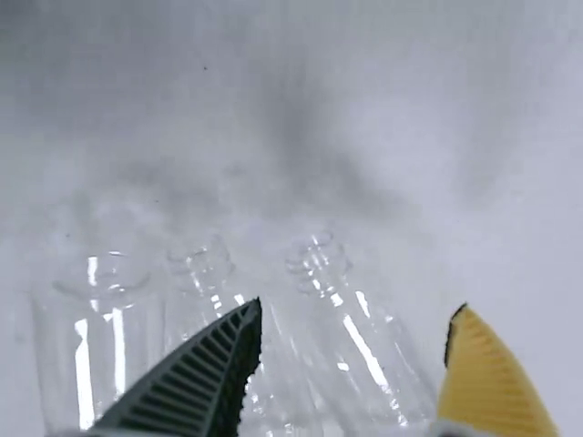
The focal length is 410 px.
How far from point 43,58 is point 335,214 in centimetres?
10.2

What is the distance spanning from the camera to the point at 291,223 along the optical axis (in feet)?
0.459

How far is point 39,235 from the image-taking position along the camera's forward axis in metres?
0.156

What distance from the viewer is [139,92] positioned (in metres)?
0.126

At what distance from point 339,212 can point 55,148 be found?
0.318ft

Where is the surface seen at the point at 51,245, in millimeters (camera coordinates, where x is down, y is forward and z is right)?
(12, 158, -87)

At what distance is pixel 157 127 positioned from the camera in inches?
5.11

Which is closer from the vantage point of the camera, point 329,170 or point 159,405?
point 159,405

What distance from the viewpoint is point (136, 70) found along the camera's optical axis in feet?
0.405

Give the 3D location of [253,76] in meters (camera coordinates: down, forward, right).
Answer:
(-0.040, 0.121, -0.008)

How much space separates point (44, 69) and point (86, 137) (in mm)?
23

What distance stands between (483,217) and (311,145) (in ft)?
0.194

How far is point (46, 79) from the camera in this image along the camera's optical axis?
12.9 centimetres

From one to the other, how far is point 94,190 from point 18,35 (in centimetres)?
5.2

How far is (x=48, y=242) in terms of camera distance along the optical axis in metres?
0.158

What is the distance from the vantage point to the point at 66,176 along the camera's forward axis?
0.143 meters

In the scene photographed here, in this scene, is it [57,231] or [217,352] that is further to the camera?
[57,231]

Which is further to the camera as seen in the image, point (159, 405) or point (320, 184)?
point (320, 184)

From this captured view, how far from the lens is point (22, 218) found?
15.4 cm

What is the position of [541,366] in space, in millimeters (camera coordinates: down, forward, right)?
(58, 158, 99)

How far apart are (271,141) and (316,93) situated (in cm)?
2.0
